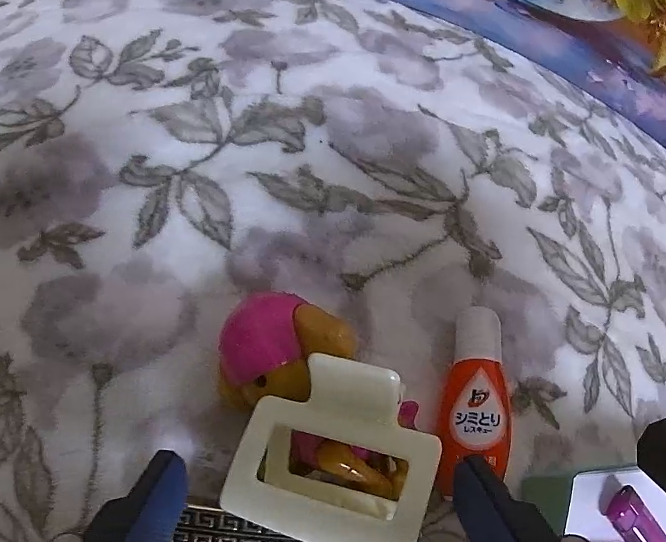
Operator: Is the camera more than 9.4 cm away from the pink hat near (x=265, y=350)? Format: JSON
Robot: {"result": true}
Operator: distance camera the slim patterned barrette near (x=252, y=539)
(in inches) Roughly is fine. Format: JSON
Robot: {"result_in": 4}
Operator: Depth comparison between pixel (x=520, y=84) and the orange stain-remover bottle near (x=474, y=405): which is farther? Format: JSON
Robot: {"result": "pixel (x=520, y=84)"}
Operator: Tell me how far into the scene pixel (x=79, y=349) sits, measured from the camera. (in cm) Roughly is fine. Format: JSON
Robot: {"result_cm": 14}
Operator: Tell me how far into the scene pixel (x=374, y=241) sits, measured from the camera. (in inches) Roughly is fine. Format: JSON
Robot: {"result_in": 7}
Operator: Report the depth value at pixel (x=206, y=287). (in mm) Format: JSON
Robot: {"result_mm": 160}
